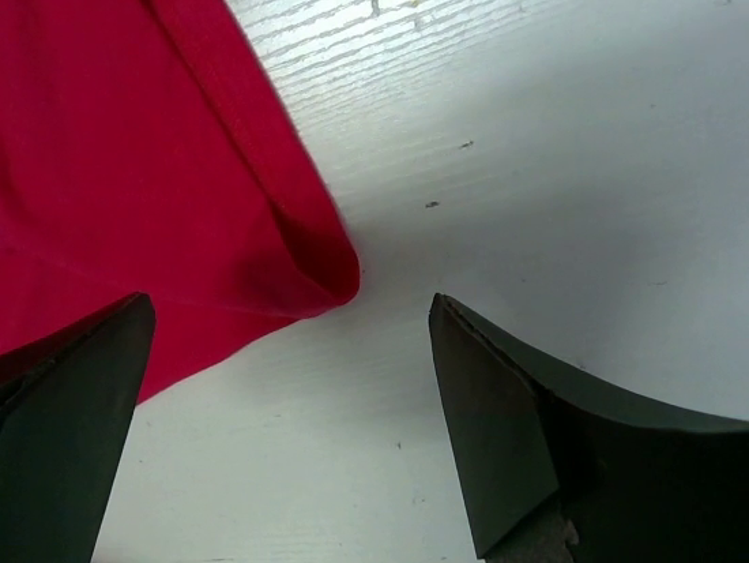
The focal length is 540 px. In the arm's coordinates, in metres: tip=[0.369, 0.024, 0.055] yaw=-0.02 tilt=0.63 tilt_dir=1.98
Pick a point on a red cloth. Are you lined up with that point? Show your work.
Red cloth: at (87, 143)
Spot straight below the gripper: (333, 257)
Offset right in the picture ≈ -0.097 m
Offset up in the picture ≈ 0.037 m
Picture right, in the arm's axes = (cos(yaw), sin(yaw)) = (cos(-0.02), sin(-0.02)) = (1.000, -0.020)
Picture up, in the arm's axes = (-sin(yaw), cos(yaw)) = (0.020, 1.000)
Move = offset right × picture right + offset up × picture up = -0.097 × (1.000, -0.020) + 0.037 × (0.020, 1.000) = (-0.096, 0.039) m
Target = tip + move = (0.369, 0.024) + (-0.096, 0.039) = (0.273, 0.063) m
Length of the move = √((-0.096)² + 0.039²) = 0.104 m
Lined up (within 0.02 m)? 0.104 ≥ 0.02, so no
